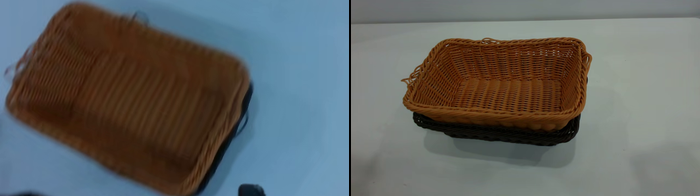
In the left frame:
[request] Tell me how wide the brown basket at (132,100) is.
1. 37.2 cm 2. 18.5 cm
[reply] 2
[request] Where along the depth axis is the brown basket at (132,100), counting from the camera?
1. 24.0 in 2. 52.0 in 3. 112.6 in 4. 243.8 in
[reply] 1
